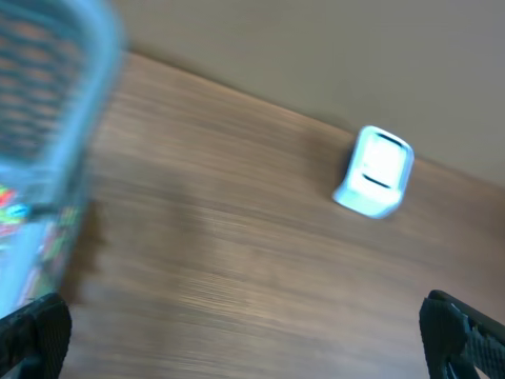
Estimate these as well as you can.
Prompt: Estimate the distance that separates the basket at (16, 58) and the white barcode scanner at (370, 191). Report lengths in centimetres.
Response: 48.1cm

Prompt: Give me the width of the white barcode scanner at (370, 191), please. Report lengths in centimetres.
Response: 10.1cm

